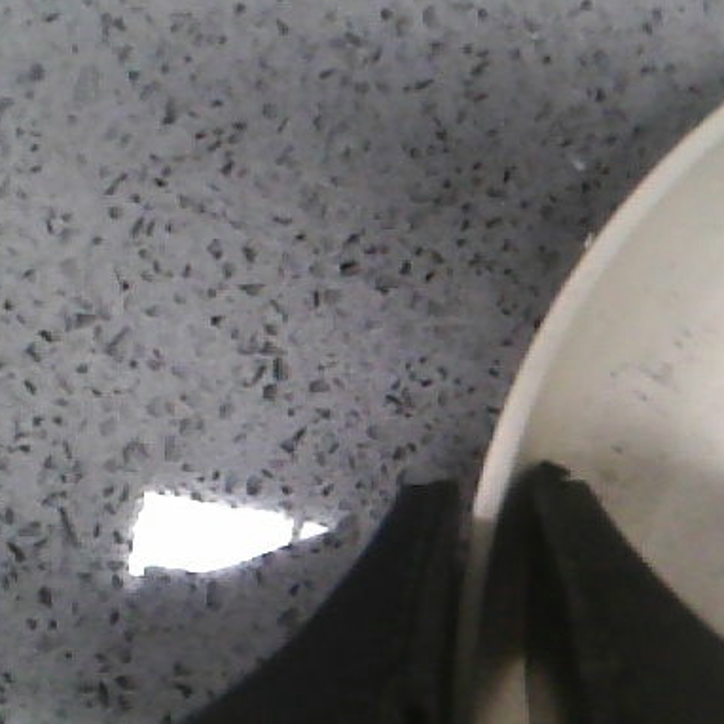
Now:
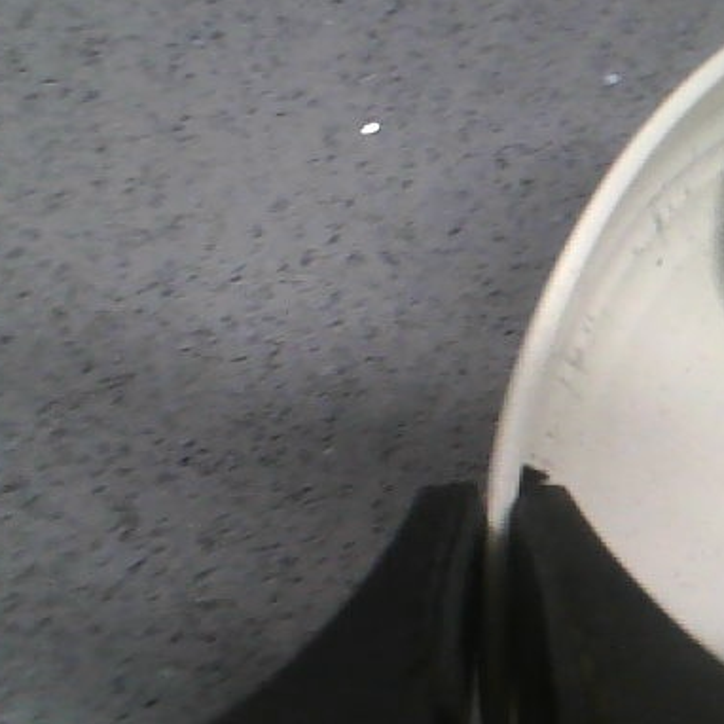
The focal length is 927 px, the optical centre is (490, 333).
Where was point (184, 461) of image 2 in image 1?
[339, 272]
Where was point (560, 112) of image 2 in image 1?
out of view
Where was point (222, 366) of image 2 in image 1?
[388, 101]
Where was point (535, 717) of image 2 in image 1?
on the gripper
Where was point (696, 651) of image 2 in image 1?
on the gripper
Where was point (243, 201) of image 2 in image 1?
out of view
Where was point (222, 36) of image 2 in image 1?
out of view
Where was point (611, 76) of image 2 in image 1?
out of view
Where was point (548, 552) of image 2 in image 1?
on the gripper
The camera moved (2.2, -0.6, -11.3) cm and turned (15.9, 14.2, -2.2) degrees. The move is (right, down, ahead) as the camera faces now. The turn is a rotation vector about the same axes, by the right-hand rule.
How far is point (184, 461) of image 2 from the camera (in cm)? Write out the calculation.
Match in image 1: (339, 272)
Lens distortion: small
Corrected for the turn = (339, 272) rotated by (-15.9, -14.2, 2.2) degrees = (78, 528)
Parallax in x = 78 - 184 = -106 px
Pixels from centre = 78 - 490 = -412 px
Depth = (focal length * move right - pixels from centre * move ahead) / parallax = (927 * 2.2 - (-412) * (-11.3)) / (-106) = (2039.4 - 4655.6) / (-106) = -2616.2 / (-106) = 24.7 cm
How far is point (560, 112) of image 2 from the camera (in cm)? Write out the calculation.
Match in image 1: out of view, so can't triangulate
Depth by eye ~ 30.3 cm
